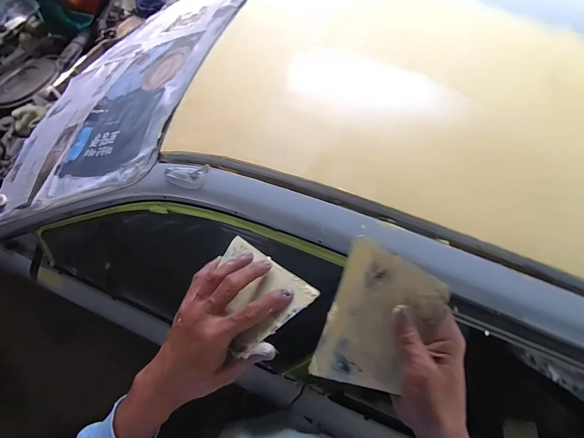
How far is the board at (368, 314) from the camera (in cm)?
28.3
